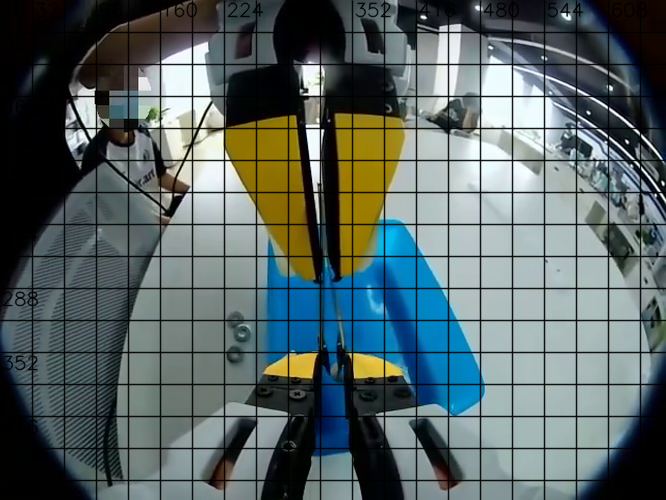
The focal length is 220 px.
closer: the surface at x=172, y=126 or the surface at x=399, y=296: The surface at x=399, y=296.
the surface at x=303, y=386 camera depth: 73 mm.
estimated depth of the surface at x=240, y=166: 51 mm.
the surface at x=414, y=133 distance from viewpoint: 654 mm.
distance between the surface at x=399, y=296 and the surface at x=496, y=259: 167 mm.
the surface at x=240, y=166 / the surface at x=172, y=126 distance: 3699 mm.
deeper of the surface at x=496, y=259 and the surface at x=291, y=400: The surface at x=496, y=259.
